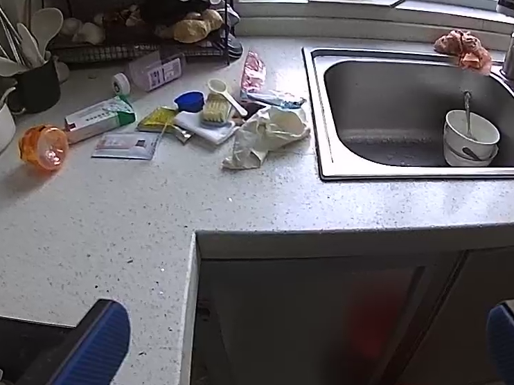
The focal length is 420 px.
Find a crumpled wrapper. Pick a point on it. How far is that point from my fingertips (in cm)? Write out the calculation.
Where the fingertips would meet: at (302, 285), depth ≈ 13.1 cm
Crumpled wrapper: at (267, 137), depth ≈ 57.4 cm
Forward = object depth − fingertip depth = 57.4 − 13.1 = 44.3 cm
Right of the fingertips ≈ -4.9 cm
Down from the fingertips ≈ -8.7 cm
Distance = √(forward² + right² + down²) = √(44.3² + (-4.9)² + (-8.7)²) = 45.4 cm
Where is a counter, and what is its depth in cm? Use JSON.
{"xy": [76, 224], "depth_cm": 46.3}
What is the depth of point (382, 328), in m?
0.69
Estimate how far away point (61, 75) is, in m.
0.71
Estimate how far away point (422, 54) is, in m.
0.88
